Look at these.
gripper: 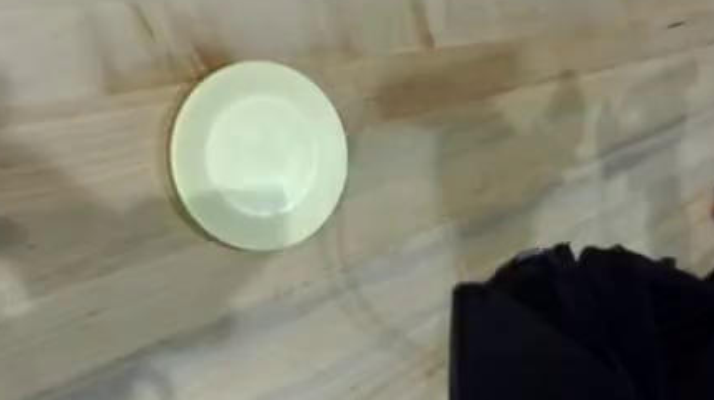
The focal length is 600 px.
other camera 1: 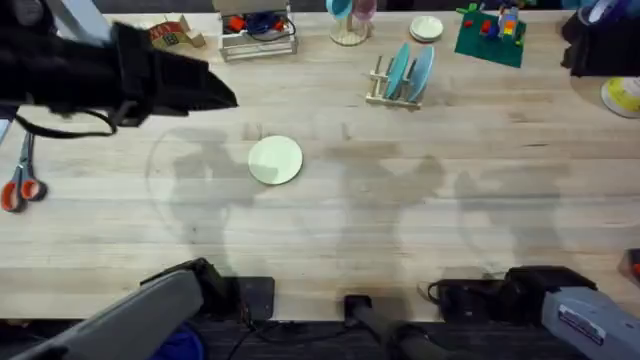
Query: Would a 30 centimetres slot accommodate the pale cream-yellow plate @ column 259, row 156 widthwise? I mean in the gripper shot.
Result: Yes
